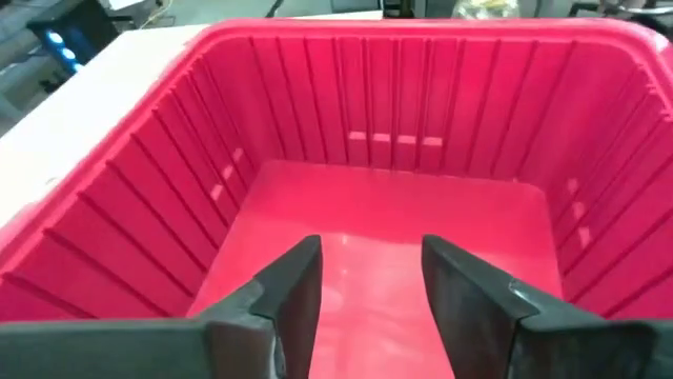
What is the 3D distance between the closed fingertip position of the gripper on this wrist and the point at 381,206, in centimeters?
29.3

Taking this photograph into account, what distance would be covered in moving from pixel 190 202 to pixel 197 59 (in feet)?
0.473

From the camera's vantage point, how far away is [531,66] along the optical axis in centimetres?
29.7

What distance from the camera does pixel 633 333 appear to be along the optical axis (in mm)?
36

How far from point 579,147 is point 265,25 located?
1.064 ft

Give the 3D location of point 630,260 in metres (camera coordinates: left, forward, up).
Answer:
(-0.202, 0.234, -0.047)

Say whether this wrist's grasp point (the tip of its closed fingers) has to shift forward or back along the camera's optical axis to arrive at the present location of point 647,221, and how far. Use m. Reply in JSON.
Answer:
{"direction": "forward", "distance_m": 0.114}

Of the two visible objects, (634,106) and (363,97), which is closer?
(634,106)

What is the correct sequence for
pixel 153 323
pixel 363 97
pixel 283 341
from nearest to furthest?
pixel 153 323 → pixel 283 341 → pixel 363 97

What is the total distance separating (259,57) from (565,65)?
29.2cm

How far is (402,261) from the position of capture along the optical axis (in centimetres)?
35.4

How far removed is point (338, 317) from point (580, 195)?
0.249 meters

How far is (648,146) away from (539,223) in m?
0.139

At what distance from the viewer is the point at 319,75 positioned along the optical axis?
1.188ft

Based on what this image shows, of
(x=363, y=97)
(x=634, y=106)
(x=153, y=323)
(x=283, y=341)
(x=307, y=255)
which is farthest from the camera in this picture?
(x=363, y=97)

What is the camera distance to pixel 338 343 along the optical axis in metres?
0.314

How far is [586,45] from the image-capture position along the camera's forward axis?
0.268m

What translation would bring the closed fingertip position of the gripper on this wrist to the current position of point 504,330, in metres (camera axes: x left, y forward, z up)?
(-0.019, -0.049, -0.005)

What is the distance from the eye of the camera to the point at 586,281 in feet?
0.904

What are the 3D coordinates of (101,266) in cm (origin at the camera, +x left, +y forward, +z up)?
(18.7, 26.5, -5.8)

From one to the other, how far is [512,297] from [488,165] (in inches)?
13.86

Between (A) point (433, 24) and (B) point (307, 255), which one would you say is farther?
(A) point (433, 24)

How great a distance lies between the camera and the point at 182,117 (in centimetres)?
33.1

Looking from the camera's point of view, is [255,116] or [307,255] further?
[255,116]

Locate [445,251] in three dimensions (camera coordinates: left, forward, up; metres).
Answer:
(-0.028, 0.090, -0.015)

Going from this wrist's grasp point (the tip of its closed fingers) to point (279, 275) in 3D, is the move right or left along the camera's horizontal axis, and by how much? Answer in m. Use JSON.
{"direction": "left", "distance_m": 0.024}

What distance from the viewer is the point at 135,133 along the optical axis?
0.282 meters
